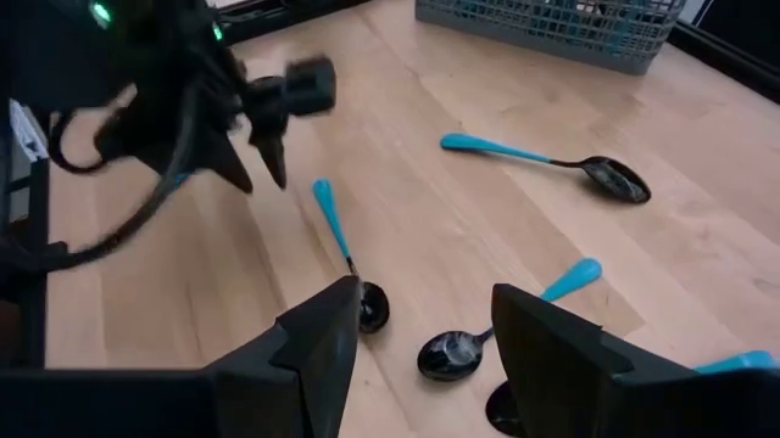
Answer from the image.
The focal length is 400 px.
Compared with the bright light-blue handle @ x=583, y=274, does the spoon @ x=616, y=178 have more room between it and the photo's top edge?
no
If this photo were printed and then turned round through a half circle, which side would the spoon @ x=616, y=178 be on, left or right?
left
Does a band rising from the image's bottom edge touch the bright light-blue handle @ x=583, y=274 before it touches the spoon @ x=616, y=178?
yes
